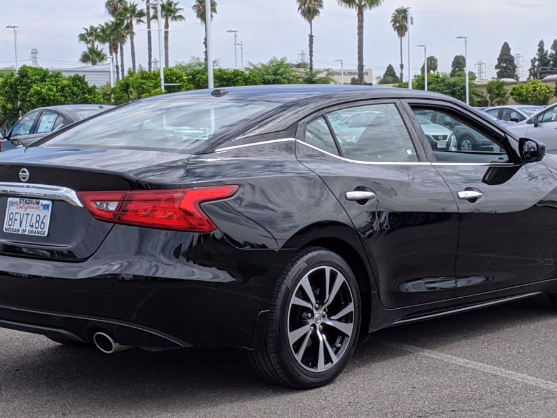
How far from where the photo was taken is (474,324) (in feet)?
21.9

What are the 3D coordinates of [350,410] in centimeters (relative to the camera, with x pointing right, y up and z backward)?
(33, -92, -477)

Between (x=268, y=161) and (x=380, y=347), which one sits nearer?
(x=268, y=161)

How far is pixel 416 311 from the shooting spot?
566cm

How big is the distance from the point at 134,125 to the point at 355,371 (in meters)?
1.74

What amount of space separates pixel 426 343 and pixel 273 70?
208 feet

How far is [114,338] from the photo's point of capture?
15.2ft

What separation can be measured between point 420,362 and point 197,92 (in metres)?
1.96

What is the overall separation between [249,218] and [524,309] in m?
3.05

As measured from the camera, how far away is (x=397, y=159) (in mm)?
5658

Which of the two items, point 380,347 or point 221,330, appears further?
point 380,347

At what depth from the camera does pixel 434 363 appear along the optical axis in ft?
18.5

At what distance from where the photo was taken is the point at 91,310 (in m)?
4.62

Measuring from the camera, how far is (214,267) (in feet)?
15.2

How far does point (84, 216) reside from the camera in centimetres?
469

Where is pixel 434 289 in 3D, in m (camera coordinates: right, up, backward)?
(0.85, -0.44, -5.71)

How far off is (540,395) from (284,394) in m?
1.22

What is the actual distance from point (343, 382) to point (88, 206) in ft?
5.19

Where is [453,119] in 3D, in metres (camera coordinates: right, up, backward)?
(1.04, 0.53, -6.22)

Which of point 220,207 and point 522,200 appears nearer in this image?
point 220,207

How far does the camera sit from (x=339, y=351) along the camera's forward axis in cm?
521
